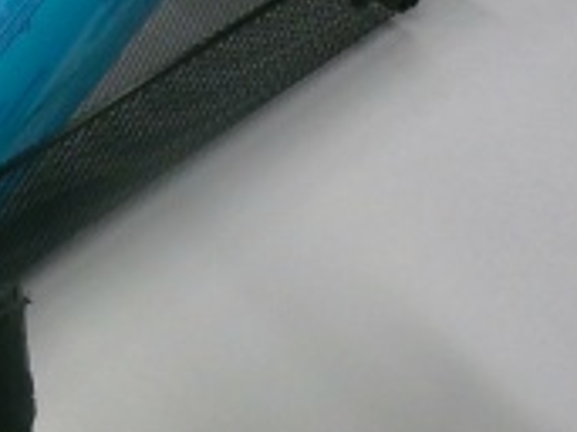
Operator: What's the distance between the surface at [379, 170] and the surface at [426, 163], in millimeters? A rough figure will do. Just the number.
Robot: 20
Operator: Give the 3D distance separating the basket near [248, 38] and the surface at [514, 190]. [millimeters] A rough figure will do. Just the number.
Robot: 121
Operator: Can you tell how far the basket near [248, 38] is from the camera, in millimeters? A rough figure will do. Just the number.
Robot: 290
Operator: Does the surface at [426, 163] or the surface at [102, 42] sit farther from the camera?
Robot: surface at [426, 163]
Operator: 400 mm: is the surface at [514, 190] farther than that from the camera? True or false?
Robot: False.
